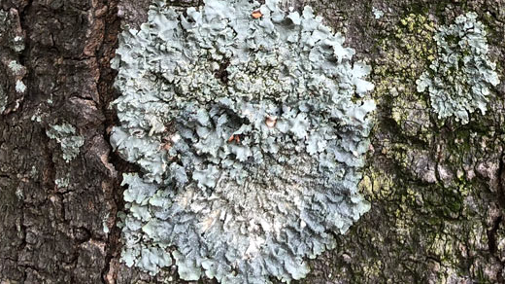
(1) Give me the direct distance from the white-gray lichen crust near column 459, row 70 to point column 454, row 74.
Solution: 0.3 cm
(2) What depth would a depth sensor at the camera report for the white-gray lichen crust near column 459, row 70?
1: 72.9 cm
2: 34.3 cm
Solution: 2
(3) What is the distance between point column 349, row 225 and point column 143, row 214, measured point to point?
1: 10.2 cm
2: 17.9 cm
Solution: 1
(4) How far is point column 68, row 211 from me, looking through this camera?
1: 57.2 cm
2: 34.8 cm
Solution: 2
